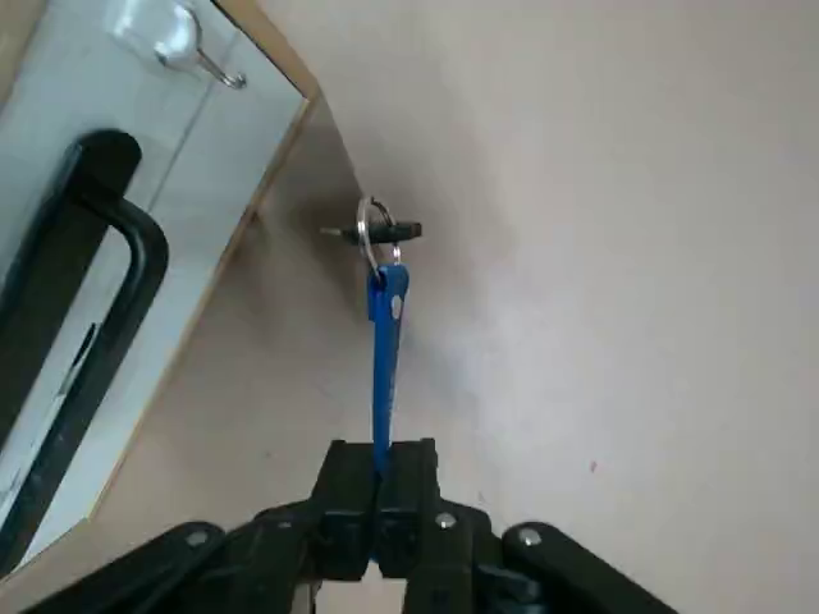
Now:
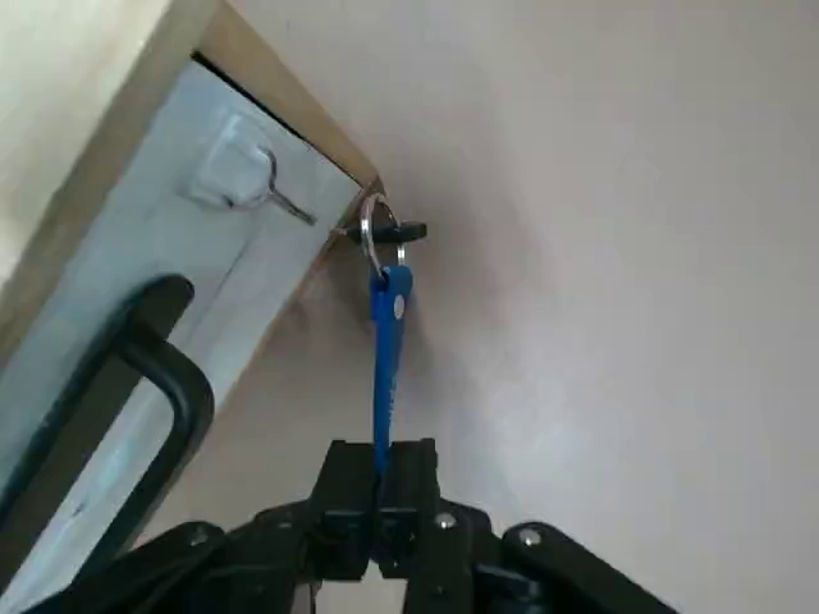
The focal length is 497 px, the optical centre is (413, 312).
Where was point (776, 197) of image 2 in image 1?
[686, 72]
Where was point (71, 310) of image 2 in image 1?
[26, 137]
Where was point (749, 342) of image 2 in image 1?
[673, 211]
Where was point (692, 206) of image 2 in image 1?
[611, 88]
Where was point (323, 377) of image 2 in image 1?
[287, 284]
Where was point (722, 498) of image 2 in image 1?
[661, 358]
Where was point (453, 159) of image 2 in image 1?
[387, 64]
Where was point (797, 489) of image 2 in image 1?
[725, 342]
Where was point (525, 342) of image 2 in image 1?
[470, 231]
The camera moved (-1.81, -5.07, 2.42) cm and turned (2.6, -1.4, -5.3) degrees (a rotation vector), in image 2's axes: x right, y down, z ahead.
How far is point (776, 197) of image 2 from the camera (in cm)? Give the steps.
Match in image 1: (686, 72)
Lens distortion: small
Without the rotation = (686, 72) rotated by (-2.6, 1.4, 5.3) degrees = (716, 122)
Parallax in y = 122 - 197 = -75 px
Pixels from centre = 122 - 312 = -190 px
Depth = (focal length × move down - pixels from centre × move ahead) / parallax = (497 × (-5.07) - (-190) × 2.42) / (-75) = (-2519.79 - (-459.8)) / (-75) = -2059.99 / (-75) = 27.5 cm
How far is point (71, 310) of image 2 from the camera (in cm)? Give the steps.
Match in image 1: (26, 137)
Lens distortion: small
Without the rotation = (26, 137) rotated by (-2.6, 1.4, 5.3) degrees = (67, 132)
Parallax in y = 132 - 310 = -178 px
Pixels from centre = 132 - 312 = -180 px
Depth = (focal length × move down - pixels from centre × move ahead) / parallax = (497 × (-5.07) - (-180) × 2.42) / (-178) = (-2519.79 - (-435.6)) / (-178) = -2084.19 / (-178) = 11.7 cm
